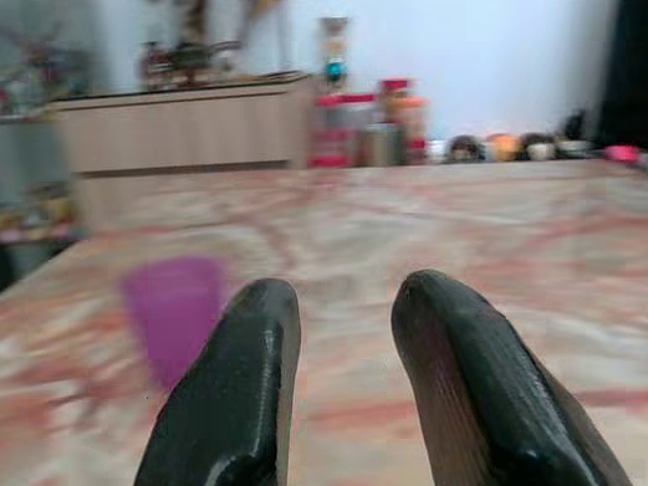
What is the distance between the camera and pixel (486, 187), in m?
It's about 0.845 m away.

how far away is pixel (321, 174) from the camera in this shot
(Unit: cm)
I'd say 92.3 cm.

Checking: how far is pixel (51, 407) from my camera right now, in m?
About 0.322 m from the camera.

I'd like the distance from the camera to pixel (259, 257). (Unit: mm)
550 mm.

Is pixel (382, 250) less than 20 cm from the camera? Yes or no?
no

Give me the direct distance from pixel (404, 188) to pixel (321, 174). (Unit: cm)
I get 16.1 cm.

